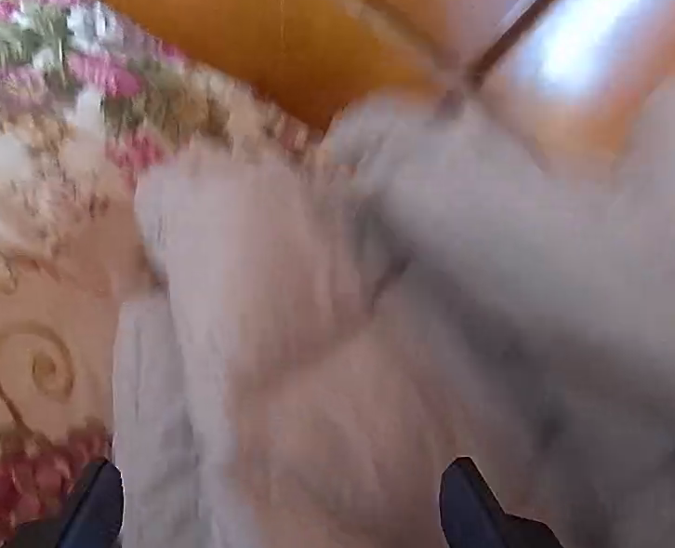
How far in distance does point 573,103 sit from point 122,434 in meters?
0.562

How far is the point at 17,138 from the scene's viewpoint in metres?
0.239

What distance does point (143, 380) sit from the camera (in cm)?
17.6

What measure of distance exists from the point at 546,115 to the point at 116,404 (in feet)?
1.755

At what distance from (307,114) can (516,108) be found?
21.5cm

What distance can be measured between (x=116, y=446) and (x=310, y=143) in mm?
360

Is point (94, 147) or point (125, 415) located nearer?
point (125, 415)

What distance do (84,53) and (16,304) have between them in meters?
0.231

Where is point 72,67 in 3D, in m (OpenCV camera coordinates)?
(-0.161, -0.133, 0.315)

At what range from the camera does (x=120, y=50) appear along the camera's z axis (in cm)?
36.6

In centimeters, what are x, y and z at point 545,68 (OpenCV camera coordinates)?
(21.4, -21.2, 53.6)

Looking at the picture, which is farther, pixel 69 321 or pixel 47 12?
pixel 47 12

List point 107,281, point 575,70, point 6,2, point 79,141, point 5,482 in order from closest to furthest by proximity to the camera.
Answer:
1. point 5,482
2. point 107,281
3. point 79,141
4. point 6,2
5. point 575,70

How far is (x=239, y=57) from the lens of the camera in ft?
1.624

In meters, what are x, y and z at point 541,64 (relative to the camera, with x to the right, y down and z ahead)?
(0.209, -0.214, 0.533)

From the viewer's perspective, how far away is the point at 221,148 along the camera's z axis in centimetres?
37.0

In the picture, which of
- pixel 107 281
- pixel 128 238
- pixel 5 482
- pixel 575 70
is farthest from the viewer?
pixel 575 70

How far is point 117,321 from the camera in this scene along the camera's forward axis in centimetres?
20.4

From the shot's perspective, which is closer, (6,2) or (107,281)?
(107,281)

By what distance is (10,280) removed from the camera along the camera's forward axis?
181 millimetres

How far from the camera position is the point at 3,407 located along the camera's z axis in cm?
14.6

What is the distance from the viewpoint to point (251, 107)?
0.445 metres

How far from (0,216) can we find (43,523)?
0.524 ft
